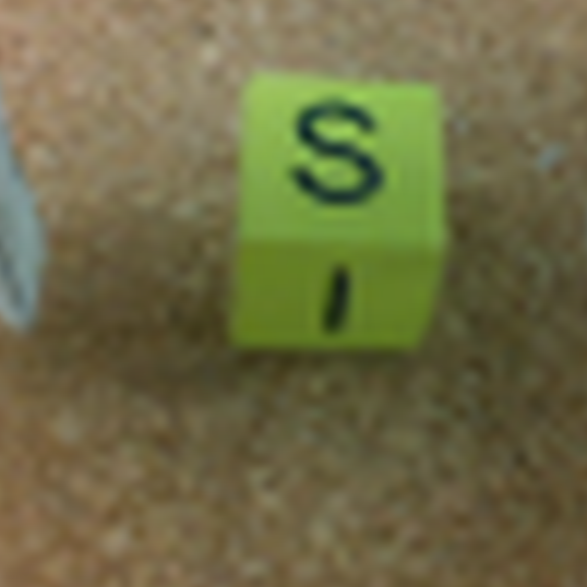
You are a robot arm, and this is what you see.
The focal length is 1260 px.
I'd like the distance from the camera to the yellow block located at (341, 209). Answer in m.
~0.201 m
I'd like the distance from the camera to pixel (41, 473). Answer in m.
~0.218 m
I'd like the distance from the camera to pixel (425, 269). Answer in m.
~0.203 m
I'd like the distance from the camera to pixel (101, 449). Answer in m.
~0.221 m
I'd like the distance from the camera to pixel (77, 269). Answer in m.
~0.238 m
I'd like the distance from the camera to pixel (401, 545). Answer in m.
~0.213 m
